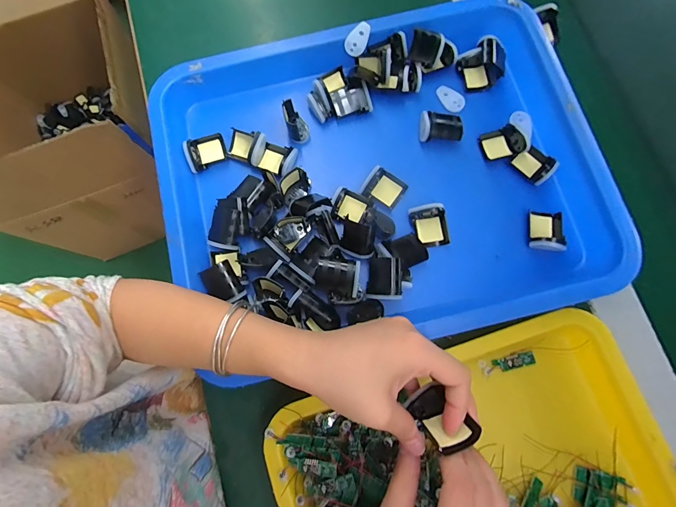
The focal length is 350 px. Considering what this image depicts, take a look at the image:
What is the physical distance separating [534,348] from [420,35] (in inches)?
13.63

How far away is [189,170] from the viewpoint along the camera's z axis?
0.370m

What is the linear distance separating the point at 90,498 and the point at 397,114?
417 mm

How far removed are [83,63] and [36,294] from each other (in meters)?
1.132

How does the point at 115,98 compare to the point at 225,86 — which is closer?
the point at 225,86

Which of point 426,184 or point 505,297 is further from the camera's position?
point 426,184

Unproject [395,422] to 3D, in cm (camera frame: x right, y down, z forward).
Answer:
(3.7, 10.8, 23.1)

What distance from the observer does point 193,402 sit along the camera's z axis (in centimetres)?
37.2

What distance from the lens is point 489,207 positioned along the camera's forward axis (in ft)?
1.266

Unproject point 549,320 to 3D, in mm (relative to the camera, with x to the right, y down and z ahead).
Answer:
(197, 62, 340)

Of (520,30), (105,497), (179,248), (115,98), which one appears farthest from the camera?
(115,98)

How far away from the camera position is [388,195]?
0.379m

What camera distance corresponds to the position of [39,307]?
0.213 m

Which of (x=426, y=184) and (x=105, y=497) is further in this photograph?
(x=426, y=184)

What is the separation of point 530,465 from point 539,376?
79mm

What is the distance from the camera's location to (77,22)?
0.889 m

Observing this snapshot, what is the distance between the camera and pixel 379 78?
0.384 metres

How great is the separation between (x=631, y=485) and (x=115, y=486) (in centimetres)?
42.0

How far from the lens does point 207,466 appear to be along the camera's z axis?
303 mm

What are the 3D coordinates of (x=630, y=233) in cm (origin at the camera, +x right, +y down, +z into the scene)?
(27.2, -2.0, 33.9)

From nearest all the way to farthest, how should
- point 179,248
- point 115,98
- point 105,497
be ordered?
1. point 105,497
2. point 179,248
3. point 115,98

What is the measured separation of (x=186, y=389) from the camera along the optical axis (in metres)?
0.374

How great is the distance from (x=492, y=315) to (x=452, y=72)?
0.276m
